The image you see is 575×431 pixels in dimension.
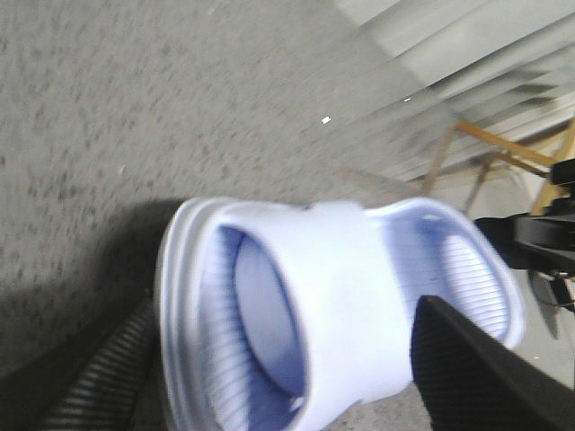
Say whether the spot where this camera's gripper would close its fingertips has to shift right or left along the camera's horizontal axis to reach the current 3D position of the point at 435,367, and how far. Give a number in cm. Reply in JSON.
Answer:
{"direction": "right", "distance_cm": 3.4}

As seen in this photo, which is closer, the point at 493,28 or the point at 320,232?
the point at 320,232

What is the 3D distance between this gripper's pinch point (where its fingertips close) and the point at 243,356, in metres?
0.038

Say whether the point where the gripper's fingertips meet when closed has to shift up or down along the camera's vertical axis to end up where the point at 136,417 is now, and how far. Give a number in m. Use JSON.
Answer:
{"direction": "down", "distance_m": 0.042}

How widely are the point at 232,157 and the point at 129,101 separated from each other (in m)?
0.065

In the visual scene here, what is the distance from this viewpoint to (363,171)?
40.4 centimetres

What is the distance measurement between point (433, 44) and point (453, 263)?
512 mm

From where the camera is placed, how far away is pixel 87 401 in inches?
3.01

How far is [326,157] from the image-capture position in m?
0.347

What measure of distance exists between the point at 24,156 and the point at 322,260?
0.351 feet

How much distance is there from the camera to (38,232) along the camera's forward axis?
14.5 cm

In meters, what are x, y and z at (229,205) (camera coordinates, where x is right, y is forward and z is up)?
(-0.021, 0.159, -0.003)

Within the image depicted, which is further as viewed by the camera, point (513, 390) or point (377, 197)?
point (377, 197)

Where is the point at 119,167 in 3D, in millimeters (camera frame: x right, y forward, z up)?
(-68, 180, 12)

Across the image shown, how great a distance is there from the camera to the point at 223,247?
15.8 centimetres

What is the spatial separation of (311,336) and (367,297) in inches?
1.42

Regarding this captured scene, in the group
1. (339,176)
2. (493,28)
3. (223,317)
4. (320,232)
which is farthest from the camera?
(493,28)

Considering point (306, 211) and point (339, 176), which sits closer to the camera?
point (306, 211)

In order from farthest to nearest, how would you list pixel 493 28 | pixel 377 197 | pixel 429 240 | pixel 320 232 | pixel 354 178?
1. pixel 493 28
2. pixel 377 197
3. pixel 354 178
4. pixel 429 240
5. pixel 320 232

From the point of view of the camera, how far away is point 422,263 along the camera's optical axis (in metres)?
0.241

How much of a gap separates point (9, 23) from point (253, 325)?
138 millimetres

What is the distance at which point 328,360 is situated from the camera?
0.141 m

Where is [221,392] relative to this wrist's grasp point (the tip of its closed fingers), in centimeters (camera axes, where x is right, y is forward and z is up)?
(-1.9, 1.6, -2.5)

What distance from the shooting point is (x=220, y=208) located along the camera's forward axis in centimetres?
15.5

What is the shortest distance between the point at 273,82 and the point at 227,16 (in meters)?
0.052

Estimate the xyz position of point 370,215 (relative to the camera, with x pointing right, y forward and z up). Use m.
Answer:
(0.042, 0.226, -0.009)

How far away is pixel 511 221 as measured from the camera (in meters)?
0.412
